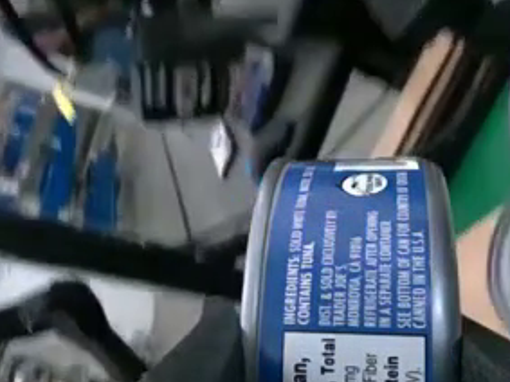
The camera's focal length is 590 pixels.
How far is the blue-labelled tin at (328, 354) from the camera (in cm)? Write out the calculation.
Real size ≈ 3.3 cm
Endpoints: (245, 354), (456, 354)
Apparent size = 456 - 245 = 211 px
Distance = focal length * real size / apparent size = 590 * 3.3 / 211 = 9.2 cm
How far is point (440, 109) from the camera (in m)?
0.68
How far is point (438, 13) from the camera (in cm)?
59.7
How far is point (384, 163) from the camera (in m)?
0.11
